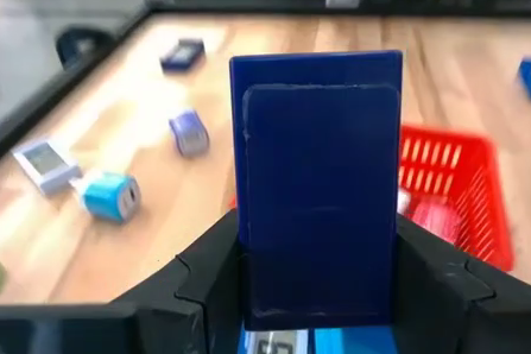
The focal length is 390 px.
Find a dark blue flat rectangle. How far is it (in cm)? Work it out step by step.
Position in the image: (317, 181)
Edge pixels: (315, 54), (324, 327)
Size in pixels = √((324 - 315)² + (327 - 54)²) = 273 px
True size ≈ 6.0 cm
Depth = focal length × true size / size in pixels = 390 × 6.0 / 273 = 8.6 cm
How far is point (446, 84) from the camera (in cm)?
42.4
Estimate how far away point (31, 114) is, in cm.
39.5
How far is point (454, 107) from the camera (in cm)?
39.0
